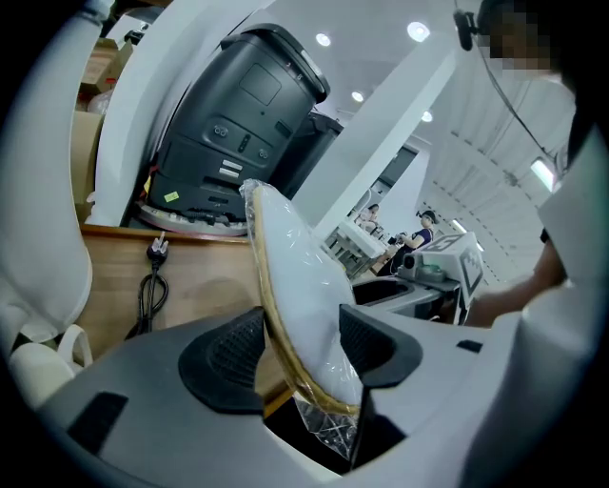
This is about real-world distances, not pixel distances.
The spot at pixel x=177, y=245 lies at a distance from the spot at pixel x=203, y=279 of about 78 millimetres.
Compared with the spot at pixel x=352, y=313, the spot at pixel x=344, y=111 is farther from the lens by 4719 millimetres.
The real-world distance between the spot at pixel x=393, y=173 and the spot at pixel x=344, y=111 is approximately 3438 millimetres.
